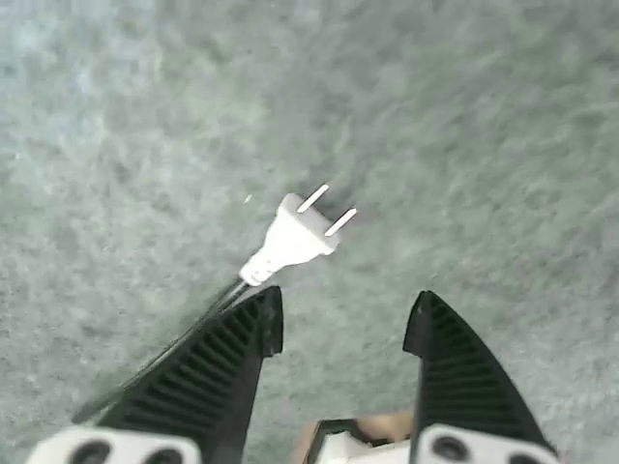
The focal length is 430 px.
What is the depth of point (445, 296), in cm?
17.6
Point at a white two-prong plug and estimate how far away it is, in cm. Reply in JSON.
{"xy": [301, 232], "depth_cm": 14.7}
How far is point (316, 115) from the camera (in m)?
0.143
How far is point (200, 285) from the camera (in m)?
0.175
